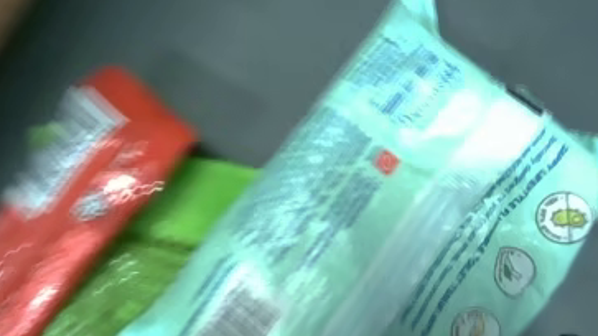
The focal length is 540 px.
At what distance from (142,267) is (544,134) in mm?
111

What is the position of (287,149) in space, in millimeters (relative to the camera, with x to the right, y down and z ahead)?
(-3, -5, 145)

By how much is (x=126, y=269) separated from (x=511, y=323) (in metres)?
0.103

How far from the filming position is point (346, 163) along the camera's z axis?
13.9cm

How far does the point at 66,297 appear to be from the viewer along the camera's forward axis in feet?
0.455

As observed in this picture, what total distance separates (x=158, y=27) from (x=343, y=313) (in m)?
0.104

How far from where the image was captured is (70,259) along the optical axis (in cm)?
13.6

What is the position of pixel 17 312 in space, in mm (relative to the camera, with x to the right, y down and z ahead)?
(-73, 37, 135)

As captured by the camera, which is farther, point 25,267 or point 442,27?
point 442,27

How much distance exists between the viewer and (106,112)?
13.8 centimetres

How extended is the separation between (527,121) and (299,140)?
5.8 centimetres

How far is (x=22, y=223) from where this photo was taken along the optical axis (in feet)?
0.445

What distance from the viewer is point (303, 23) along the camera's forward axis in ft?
0.553

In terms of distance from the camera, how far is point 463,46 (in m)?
0.168

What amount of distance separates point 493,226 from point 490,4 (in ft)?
0.245

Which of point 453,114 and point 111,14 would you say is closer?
point 453,114

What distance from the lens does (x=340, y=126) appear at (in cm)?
14.2

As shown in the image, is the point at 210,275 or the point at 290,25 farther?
the point at 290,25

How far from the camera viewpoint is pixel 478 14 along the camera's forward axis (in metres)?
0.169

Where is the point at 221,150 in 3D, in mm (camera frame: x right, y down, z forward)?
(-24, -5, 164)

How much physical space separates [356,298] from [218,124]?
6.8 cm
